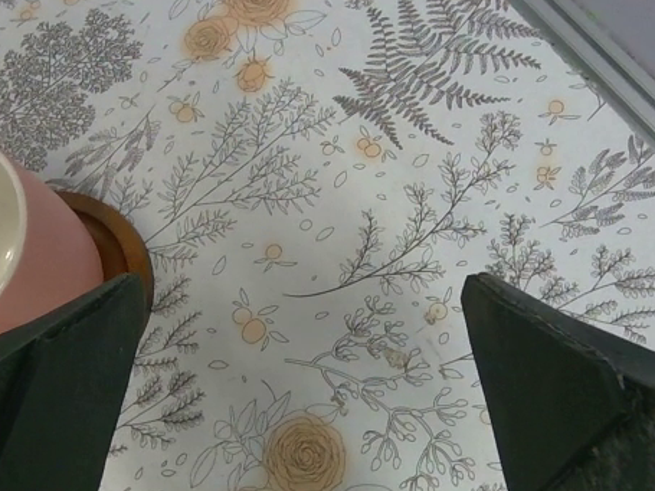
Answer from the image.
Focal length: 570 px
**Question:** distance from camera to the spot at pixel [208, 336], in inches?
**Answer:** 11.3 in

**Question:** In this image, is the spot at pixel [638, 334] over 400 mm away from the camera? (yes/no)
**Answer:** no

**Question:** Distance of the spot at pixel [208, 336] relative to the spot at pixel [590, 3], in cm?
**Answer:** 28.4 cm

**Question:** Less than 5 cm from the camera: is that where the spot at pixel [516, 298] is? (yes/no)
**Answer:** no

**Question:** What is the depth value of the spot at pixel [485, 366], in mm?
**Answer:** 136 mm

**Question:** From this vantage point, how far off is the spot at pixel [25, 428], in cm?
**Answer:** 8.8 cm

